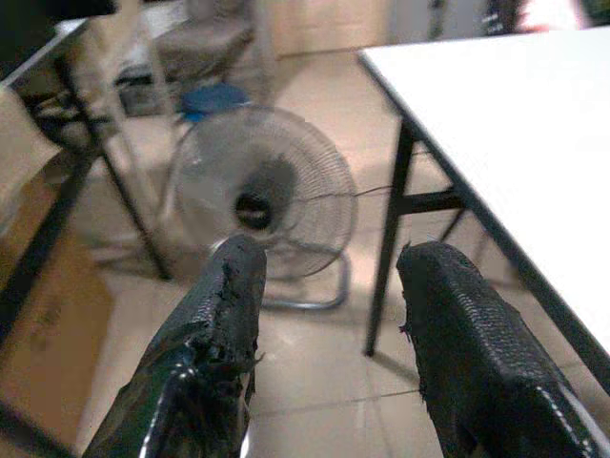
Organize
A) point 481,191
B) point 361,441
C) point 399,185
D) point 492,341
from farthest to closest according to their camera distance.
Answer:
point 361,441 → point 399,185 → point 481,191 → point 492,341

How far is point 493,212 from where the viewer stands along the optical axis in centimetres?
25.2

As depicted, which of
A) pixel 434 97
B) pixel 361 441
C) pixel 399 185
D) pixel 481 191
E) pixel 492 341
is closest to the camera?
pixel 492 341

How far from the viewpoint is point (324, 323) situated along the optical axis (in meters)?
0.954

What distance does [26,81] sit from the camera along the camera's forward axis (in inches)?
20.97

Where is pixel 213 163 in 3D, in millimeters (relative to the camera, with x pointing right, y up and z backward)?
(-202, 136, -859)

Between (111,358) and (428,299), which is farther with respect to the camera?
(111,358)

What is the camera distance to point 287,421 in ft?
2.662

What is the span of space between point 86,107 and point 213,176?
0.290 meters

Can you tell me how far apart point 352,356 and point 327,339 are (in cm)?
7.1

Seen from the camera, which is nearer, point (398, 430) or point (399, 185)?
point (399, 185)

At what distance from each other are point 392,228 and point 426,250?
556 mm

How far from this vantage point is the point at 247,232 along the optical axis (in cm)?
86.9

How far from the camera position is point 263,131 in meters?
0.804

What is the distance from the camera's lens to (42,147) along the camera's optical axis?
49.2 cm

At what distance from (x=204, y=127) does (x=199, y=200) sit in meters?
0.171

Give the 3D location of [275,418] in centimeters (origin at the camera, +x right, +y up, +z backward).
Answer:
(-6.2, -40.7, -81.5)

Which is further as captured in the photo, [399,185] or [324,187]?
[324,187]

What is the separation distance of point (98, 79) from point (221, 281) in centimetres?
92.0

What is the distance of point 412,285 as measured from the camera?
8.9 cm

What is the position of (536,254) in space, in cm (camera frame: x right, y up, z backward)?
(13.2, -1.7, -22.1)

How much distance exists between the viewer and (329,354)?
0.896m

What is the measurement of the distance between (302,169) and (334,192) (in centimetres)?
8.5
